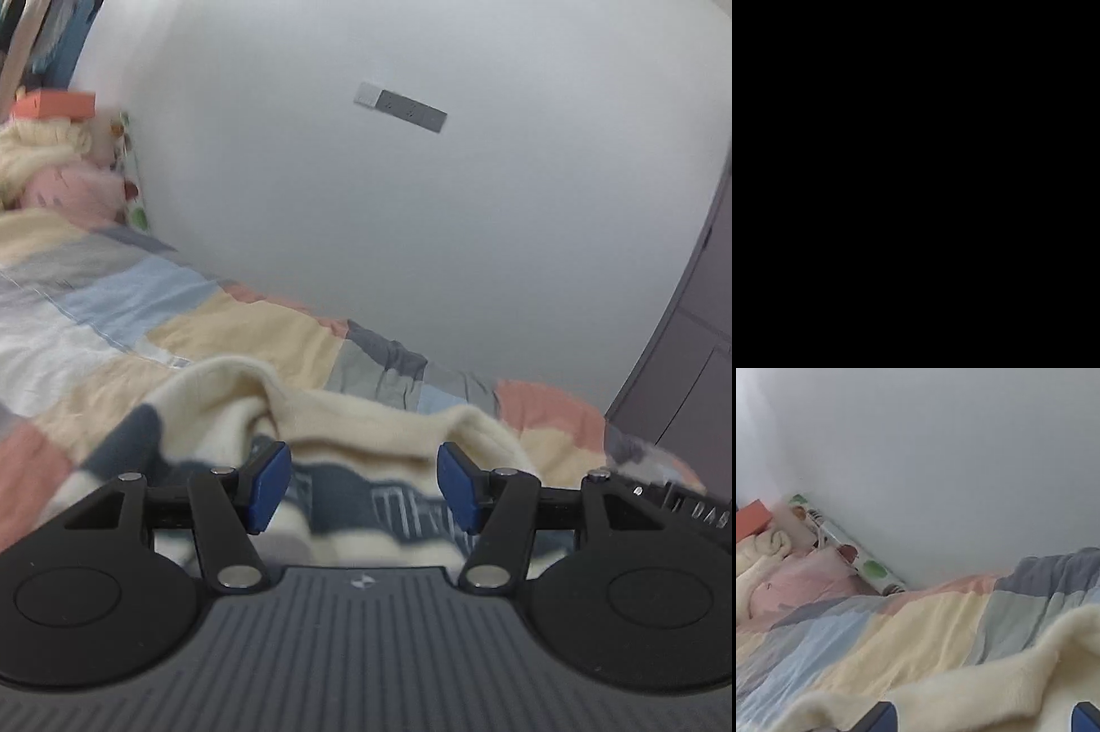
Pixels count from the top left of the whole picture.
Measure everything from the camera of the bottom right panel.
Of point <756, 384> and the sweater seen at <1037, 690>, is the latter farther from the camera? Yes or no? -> No.
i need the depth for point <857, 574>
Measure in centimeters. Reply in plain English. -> In camera coordinates, point <857, 574> has a depth of 192.3 cm.
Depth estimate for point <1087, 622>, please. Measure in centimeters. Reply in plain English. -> From the viewpoint of this photo, point <1087, 622> is 35.4 cm away.
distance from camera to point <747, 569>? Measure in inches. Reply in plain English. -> The camera is separated from point <747, 569> by 73.0 in.
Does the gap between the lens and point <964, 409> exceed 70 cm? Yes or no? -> Yes.
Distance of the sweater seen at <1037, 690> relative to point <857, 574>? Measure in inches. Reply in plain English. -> Going straight from point <857, 574> to the sweater seen at <1037, 690> covers 63.7 in.
